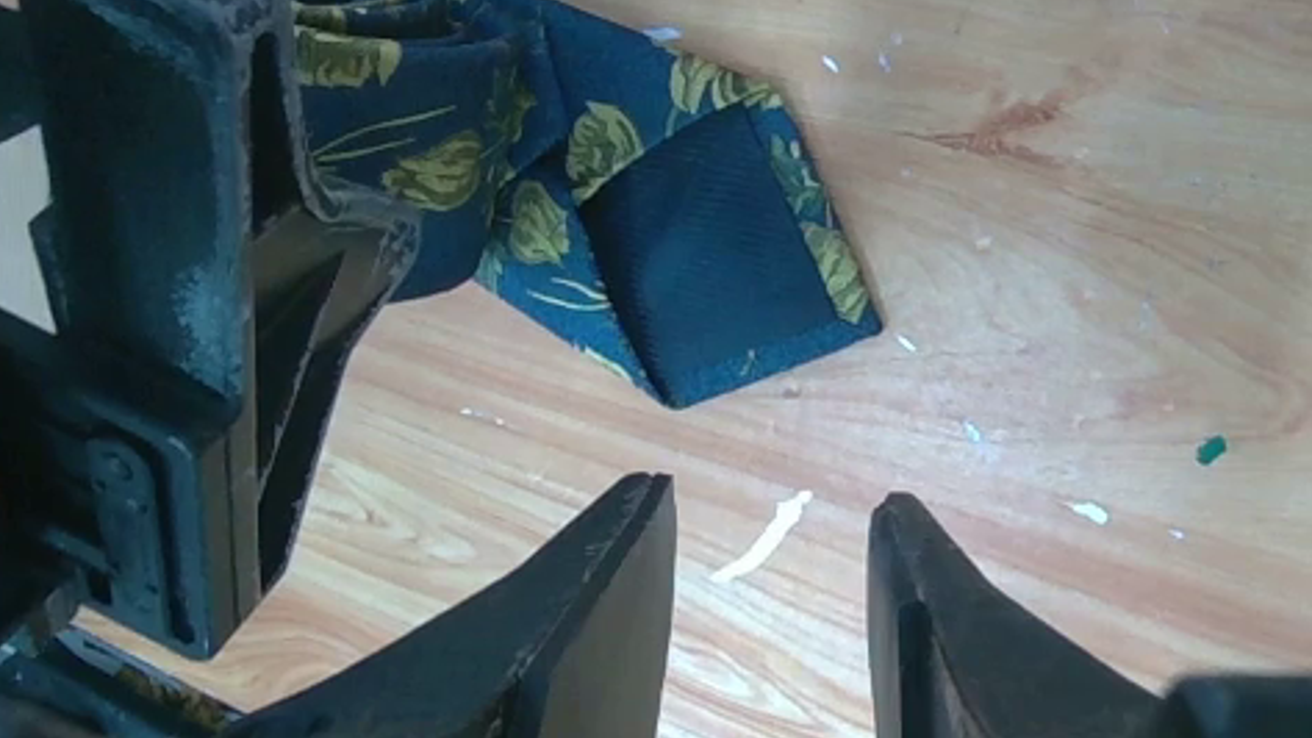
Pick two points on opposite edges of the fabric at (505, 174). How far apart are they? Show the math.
Real size ≈ 6.1 cm
Opposite edges: (464, 278), (571, 10)
Size in pixels = √((571 − 464)² + (278 − 10)²) = 289 px
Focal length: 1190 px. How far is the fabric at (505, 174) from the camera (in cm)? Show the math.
Distance = focal length × real size ÷ size in pixels = 1190 × 6.1 ÷ 289 = 25.1 cm
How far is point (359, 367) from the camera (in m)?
0.299
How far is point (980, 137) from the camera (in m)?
0.214
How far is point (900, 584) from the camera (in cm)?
10.6
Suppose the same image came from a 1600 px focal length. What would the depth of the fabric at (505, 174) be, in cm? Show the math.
Distance = focal length × real size ÷ size in pixels = 1600 × 6.1 ÷ 289 = 33.8 cm
